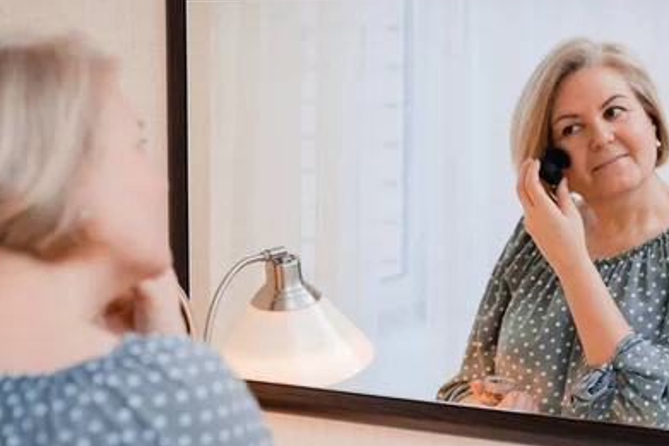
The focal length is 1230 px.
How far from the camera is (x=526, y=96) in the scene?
176cm

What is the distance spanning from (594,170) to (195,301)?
29.7 inches

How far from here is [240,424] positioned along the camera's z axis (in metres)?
0.98

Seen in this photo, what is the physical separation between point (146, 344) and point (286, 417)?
1.12m

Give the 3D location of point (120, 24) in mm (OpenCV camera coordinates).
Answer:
(-372, -345, 2174)

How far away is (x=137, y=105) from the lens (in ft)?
7.10

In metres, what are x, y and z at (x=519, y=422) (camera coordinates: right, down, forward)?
(0.28, 0.30, 1.81)

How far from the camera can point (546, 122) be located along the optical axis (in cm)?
175

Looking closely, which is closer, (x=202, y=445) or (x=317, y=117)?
(x=202, y=445)

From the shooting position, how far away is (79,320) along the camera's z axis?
3.31 ft

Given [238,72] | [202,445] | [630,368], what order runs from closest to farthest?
1. [202,445]
2. [630,368]
3. [238,72]

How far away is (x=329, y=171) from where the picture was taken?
195cm

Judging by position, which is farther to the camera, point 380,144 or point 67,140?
point 380,144

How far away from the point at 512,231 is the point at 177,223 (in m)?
0.61

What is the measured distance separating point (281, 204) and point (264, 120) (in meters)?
0.14

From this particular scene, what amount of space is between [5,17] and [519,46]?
41.1 inches

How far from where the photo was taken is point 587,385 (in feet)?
5.65

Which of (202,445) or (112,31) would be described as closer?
(202,445)

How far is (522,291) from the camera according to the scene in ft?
5.87

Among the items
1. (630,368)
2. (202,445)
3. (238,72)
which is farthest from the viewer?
(238,72)

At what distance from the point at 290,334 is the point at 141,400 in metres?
0.99

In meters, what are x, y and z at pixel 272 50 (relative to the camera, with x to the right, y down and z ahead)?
(-0.10, -0.28, 1.98)

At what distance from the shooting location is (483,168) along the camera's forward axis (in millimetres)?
1806
